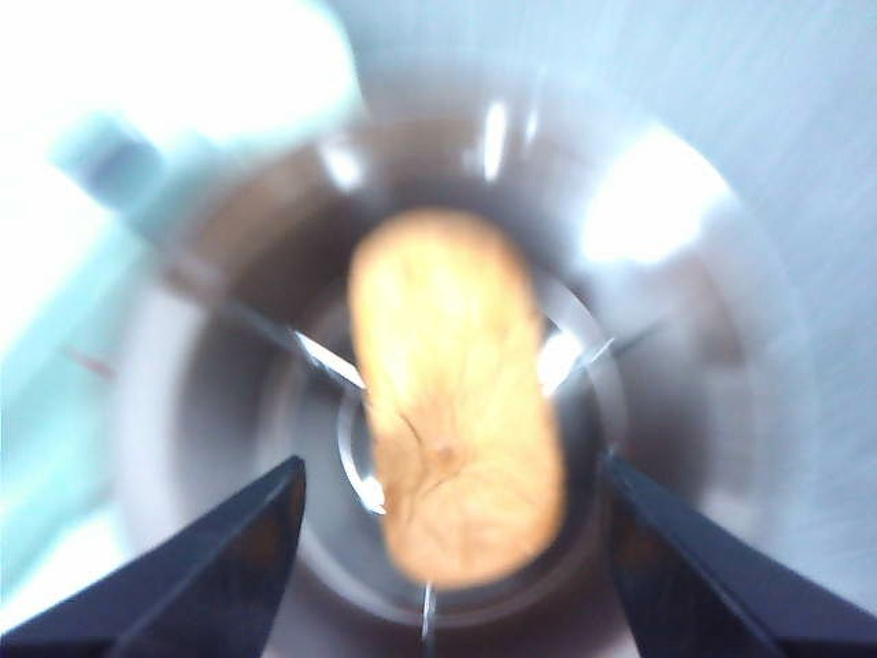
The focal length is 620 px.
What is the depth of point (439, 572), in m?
0.147
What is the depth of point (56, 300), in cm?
18.2
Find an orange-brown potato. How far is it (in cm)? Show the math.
Position in the image: (459, 396)
Edges: (367, 410), (540, 383)
Size in pixels = √((540 - 367)² + (410 - 383)²) = 175 px
Actual size ≈ 4.1 cm
Depth = focal length × actual size / size in pixels = 620 × 4.1 / 175 = 14.5 cm
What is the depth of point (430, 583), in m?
0.144
